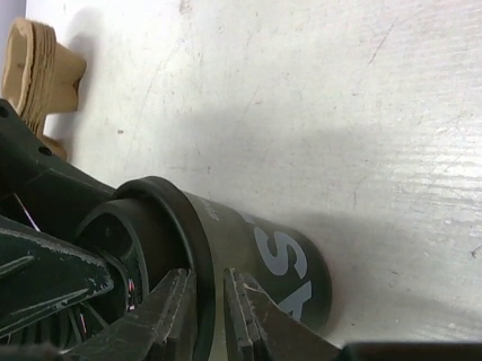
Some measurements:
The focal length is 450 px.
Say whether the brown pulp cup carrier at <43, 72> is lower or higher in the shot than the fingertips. higher
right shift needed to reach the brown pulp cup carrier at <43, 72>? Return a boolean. false
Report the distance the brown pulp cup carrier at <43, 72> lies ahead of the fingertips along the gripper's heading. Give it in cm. 31.5
